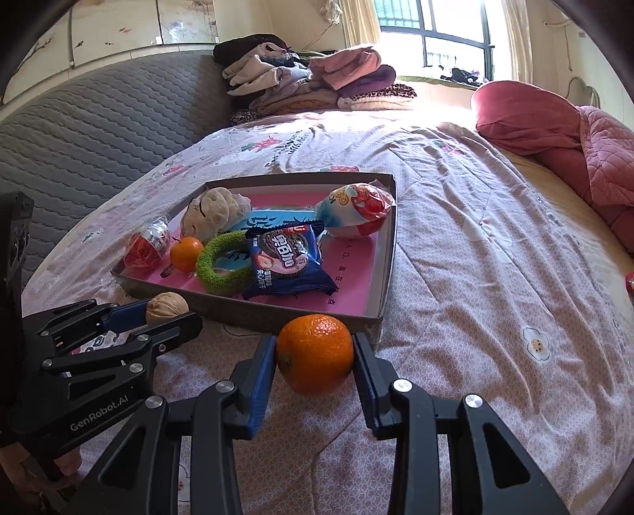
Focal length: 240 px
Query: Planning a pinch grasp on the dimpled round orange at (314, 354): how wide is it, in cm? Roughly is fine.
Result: I'd put it at 3 cm.
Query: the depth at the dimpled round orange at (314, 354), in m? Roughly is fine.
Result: The camera is 0.10 m from the dimpled round orange at (314, 354).
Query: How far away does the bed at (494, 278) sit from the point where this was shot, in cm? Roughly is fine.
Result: About 17 cm.
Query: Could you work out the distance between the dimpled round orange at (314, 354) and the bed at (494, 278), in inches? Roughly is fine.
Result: Roughly 7 in.
